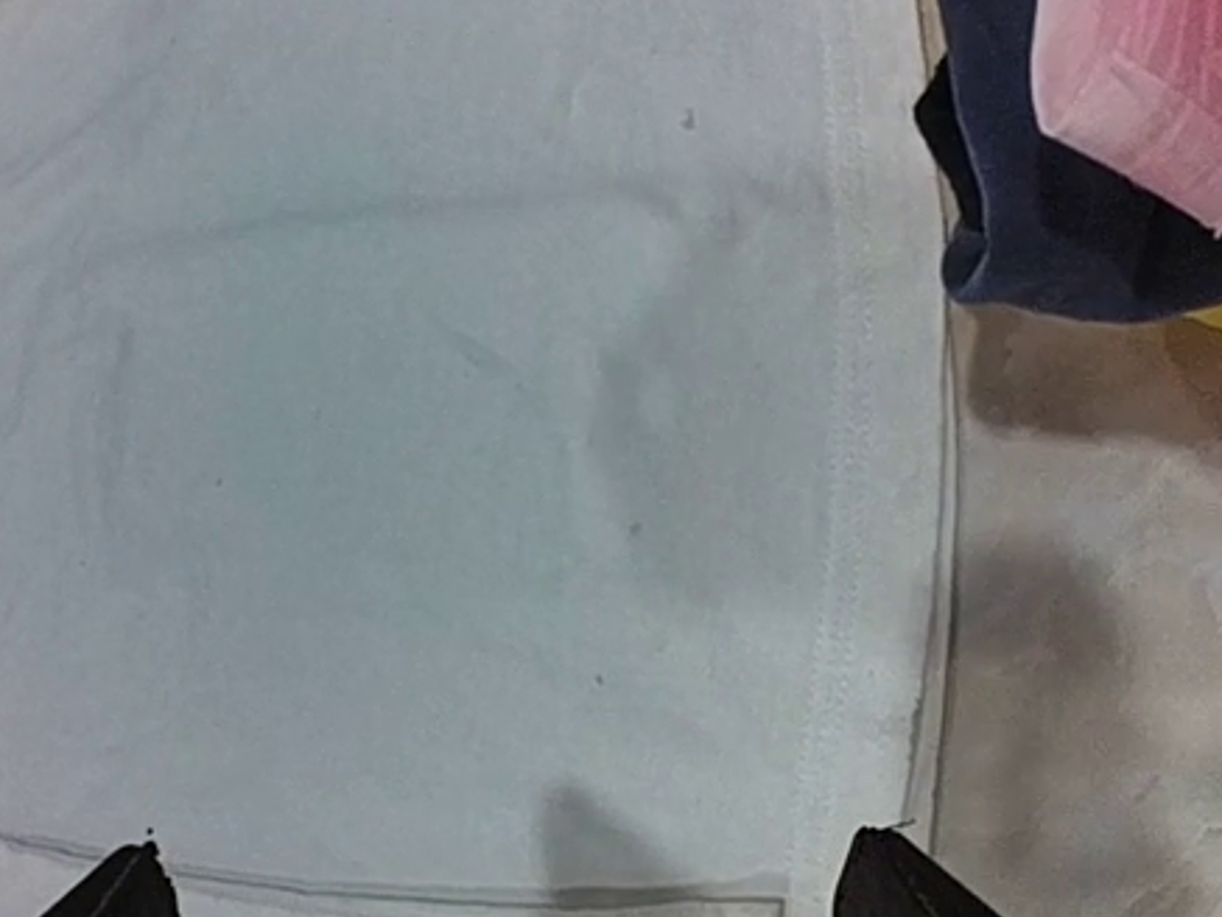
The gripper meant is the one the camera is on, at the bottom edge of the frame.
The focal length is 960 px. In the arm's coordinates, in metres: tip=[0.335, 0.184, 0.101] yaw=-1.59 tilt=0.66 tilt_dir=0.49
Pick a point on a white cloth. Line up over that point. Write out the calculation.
White cloth: at (314, 406)
Going straight down, the gripper lands at: (674, 732)
Error right in the picture ≈ -0.079 m
Error up in the picture ≈ 0.070 m
Picture right, in the arm's axes = (cos(yaw), sin(yaw)) = (cos(-1.59), sin(-1.59)) = (-0.019, -1.000)
Picture up, in the arm's axes = (-sin(yaw), cos(yaw)) = (1.000, -0.019)
Move = error right × picture right + error up × picture up = -0.079 × (-0.019, -1.000) + 0.070 × (1.000, -0.019) = (0.072, 0.078) m
Target = tip + move = (0.335, 0.184) + (0.072, 0.078) = (0.407, 0.262) m
Distance to move = √(0.072² + 0.078²) = 0.106 m
Lined up already (within 0.02 m)? 0.106 ≥ 0.02, so no
